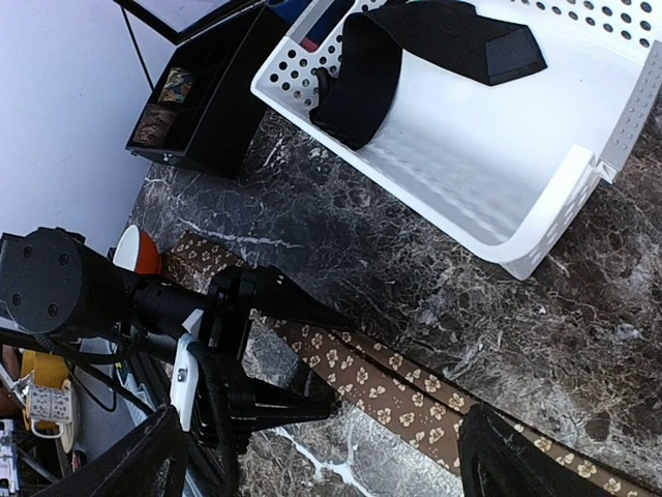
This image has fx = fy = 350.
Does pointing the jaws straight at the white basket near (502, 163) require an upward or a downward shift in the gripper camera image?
Up
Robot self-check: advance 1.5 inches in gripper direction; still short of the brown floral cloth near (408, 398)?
Yes
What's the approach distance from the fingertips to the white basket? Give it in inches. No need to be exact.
Approximately 6 inches
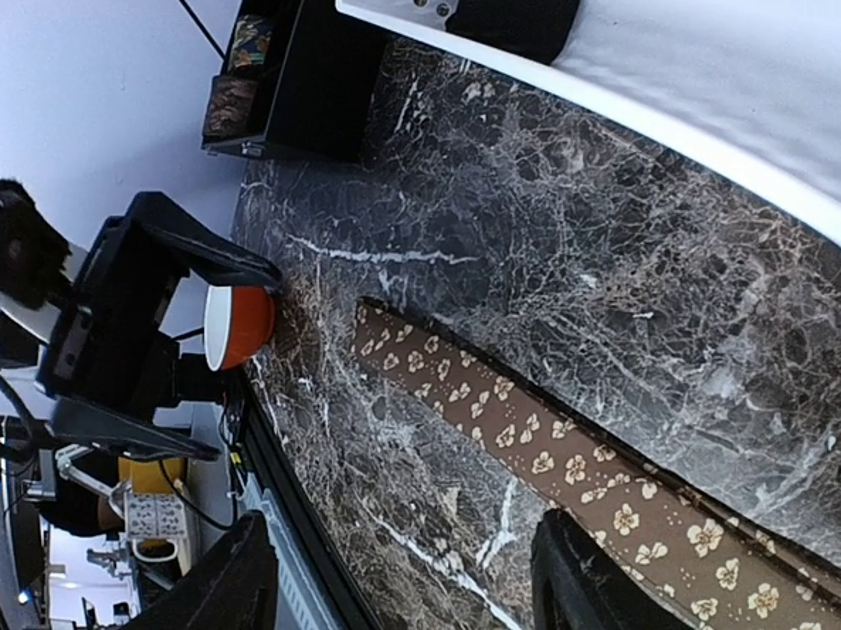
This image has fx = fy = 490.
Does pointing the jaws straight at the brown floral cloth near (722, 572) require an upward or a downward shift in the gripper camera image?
Down
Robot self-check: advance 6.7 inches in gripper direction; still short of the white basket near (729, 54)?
No
